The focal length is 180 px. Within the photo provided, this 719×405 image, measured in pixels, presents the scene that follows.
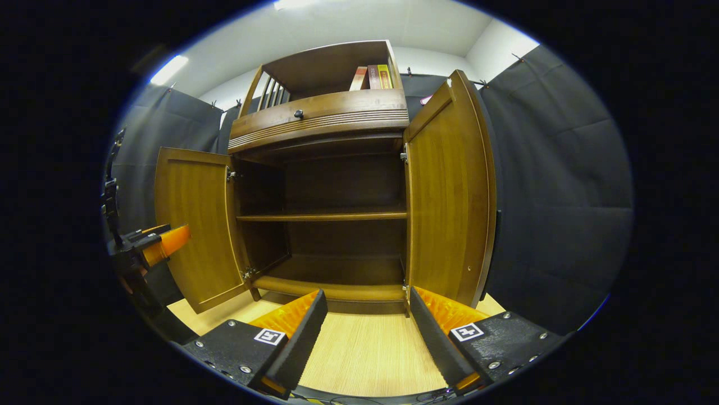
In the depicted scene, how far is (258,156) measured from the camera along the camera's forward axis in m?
0.35

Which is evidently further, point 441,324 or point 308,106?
point 308,106

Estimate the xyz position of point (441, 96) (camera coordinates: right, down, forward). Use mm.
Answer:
(69, -107, 115)

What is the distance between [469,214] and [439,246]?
0.07 metres

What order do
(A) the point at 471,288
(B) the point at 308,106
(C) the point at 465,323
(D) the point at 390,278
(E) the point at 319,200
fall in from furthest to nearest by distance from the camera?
(E) the point at 319,200, (D) the point at 390,278, (B) the point at 308,106, (A) the point at 471,288, (C) the point at 465,323

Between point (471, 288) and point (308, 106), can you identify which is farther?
point (308, 106)

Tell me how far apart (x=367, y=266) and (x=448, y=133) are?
1.425 feet

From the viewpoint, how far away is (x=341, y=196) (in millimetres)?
523

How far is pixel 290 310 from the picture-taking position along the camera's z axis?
0.323 ft

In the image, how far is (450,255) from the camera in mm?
138

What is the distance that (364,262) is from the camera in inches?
20.03

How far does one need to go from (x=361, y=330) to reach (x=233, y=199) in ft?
1.30

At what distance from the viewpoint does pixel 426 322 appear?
0.283 feet

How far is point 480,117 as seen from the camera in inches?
3.24

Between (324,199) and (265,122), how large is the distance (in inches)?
12.05

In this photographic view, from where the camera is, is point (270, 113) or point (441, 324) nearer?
point (441, 324)

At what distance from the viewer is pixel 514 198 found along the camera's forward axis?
0.51 meters

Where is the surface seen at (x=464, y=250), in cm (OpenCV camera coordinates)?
(7.7, 3.6, 11.3)

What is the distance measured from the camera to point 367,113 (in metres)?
0.26

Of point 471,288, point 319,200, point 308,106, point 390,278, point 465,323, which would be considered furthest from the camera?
point 319,200

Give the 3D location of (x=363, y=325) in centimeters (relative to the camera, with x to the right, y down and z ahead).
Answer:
(0.6, 26.0, 27.8)

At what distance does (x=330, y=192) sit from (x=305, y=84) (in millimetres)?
432

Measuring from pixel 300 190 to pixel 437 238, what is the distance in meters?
0.46
